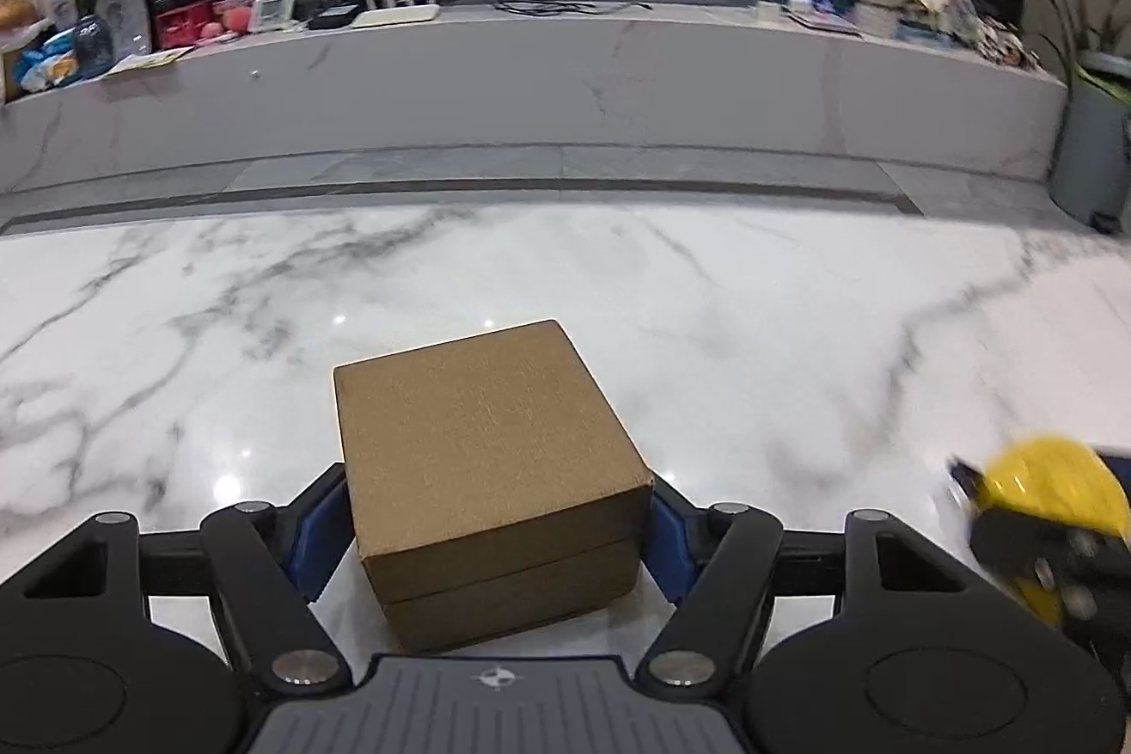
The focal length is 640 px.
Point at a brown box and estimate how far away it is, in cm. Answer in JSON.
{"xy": [500, 487], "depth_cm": 11.6}
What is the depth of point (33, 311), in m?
0.273
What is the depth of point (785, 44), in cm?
121.2
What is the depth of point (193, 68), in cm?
136.8
